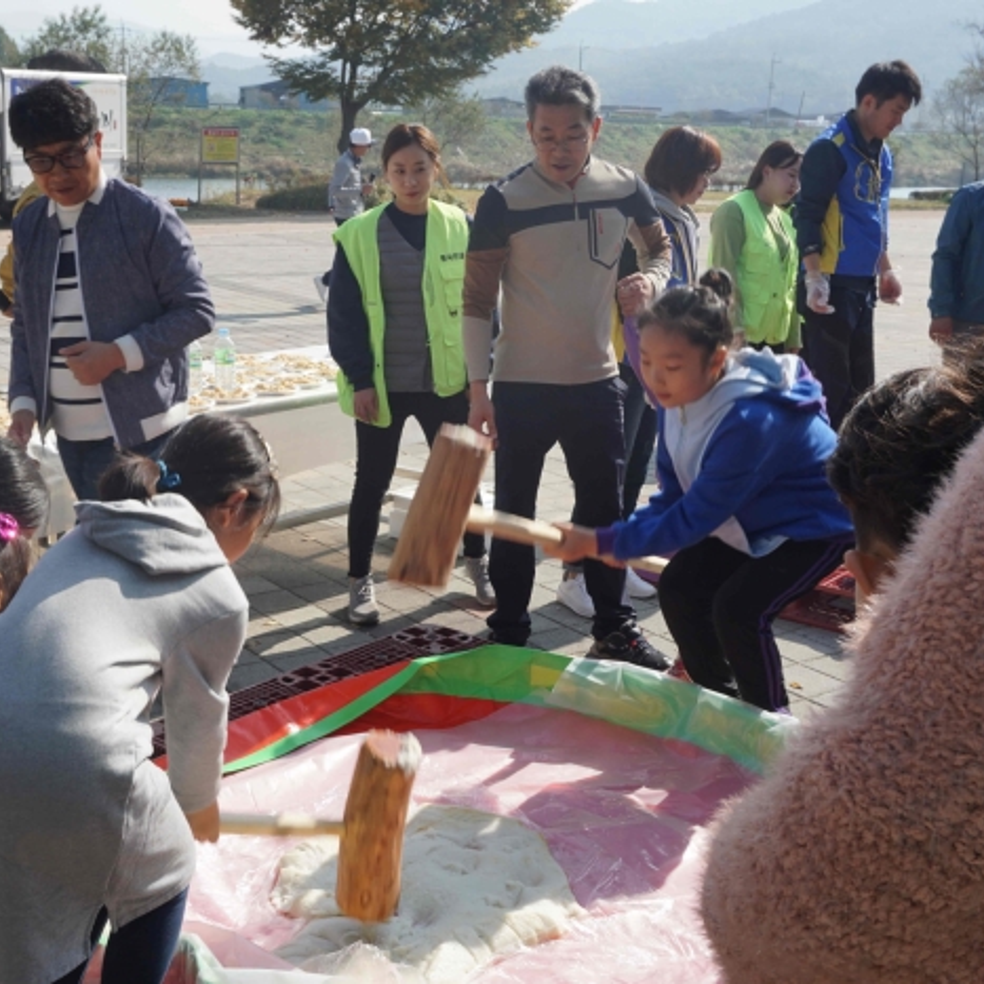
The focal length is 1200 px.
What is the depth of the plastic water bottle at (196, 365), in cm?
540.2
